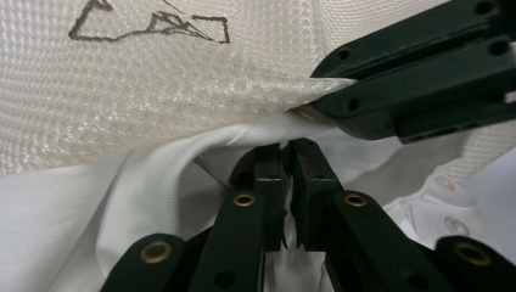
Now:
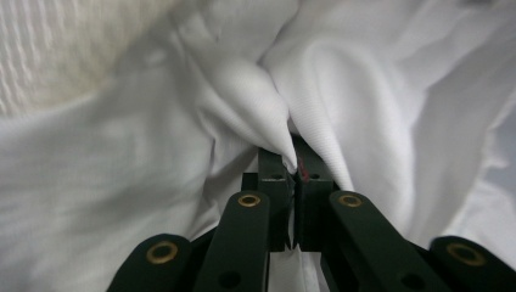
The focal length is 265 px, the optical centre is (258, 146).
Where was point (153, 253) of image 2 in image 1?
on the gripper
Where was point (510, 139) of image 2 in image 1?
out of view
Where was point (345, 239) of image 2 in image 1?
on the gripper
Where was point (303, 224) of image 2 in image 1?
on the gripper
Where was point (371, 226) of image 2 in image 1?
on the gripper
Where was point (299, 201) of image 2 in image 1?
on the gripper
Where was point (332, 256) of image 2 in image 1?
on the gripper
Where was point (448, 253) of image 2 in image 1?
on the gripper
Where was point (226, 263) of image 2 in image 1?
on the gripper
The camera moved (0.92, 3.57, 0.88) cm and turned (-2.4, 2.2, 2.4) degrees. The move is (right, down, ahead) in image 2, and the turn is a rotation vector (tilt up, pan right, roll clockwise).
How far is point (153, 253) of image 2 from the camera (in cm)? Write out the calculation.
Same point in image 1: it moves with the camera, so can't triangulate
Depth by eye ≈ 5.5 cm
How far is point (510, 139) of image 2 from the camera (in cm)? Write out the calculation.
Same point in image 1: out of view, so can't triangulate
Depth by eye ≈ 18.1 cm
